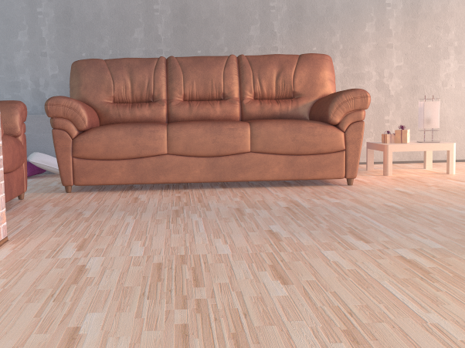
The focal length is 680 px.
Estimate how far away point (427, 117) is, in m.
5.376
